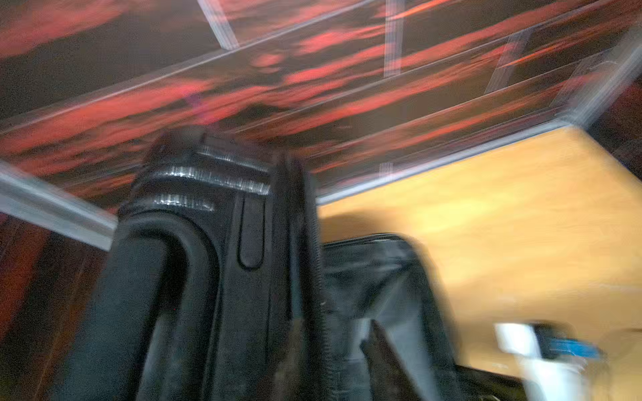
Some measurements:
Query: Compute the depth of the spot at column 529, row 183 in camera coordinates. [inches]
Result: Roughly 20.2 in from the viewpoint.
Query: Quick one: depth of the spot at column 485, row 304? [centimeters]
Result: Approximately 42.1 cm.
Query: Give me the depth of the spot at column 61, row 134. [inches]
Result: That's 12.8 in.
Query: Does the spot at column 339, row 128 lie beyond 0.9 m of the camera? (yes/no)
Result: No
